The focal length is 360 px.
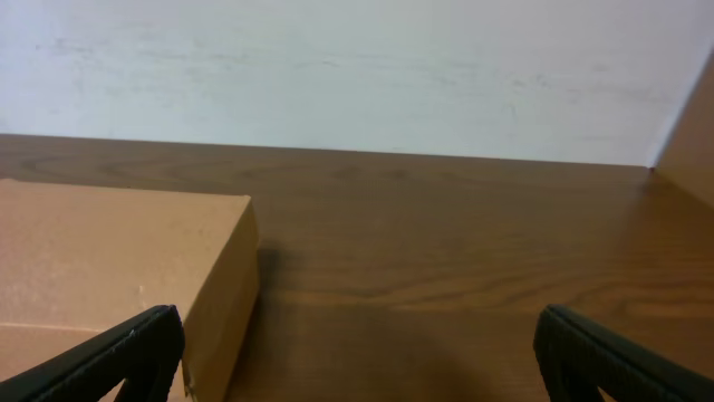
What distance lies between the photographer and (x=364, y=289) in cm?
34.2

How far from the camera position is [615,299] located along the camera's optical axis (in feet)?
1.147

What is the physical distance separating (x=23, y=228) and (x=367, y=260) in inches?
10.71

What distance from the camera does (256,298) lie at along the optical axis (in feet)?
1.055

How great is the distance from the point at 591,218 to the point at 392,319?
0.340 meters

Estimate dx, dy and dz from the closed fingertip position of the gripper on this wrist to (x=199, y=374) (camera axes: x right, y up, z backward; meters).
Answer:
(-0.082, -0.058, -0.096)

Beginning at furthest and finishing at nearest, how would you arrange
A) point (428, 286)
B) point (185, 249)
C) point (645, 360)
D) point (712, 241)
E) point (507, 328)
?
1. point (712, 241)
2. point (428, 286)
3. point (507, 328)
4. point (185, 249)
5. point (645, 360)

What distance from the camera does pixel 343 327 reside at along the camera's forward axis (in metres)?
0.302

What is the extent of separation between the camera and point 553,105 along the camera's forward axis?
0.584m

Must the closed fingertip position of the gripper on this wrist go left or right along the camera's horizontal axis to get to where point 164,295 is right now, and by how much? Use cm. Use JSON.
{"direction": "left", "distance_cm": 9.6}

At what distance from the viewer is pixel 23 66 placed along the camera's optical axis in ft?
1.785

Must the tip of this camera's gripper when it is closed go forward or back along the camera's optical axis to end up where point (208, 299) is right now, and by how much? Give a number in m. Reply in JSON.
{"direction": "forward", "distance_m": 0.104}

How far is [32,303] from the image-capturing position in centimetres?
17.2

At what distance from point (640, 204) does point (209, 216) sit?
58.4 cm

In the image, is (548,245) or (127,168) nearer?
(548,245)

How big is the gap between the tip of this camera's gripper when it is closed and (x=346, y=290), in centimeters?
25.0

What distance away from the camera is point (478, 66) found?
551mm

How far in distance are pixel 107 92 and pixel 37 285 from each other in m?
0.492

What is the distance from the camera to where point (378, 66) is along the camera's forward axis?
54.9 centimetres

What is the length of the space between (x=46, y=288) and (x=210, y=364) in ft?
0.301

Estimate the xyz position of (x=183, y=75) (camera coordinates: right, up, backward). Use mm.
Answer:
(-261, 190, -552)

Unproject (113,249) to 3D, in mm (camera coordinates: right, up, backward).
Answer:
(-141, -29, -210)

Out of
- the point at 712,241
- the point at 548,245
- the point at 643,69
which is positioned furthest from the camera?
the point at 643,69

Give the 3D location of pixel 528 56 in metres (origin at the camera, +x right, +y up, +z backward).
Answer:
(0.264, 0.217, -0.545)

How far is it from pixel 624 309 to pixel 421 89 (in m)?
0.389

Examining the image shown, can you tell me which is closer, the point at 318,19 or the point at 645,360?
the point at 645,360
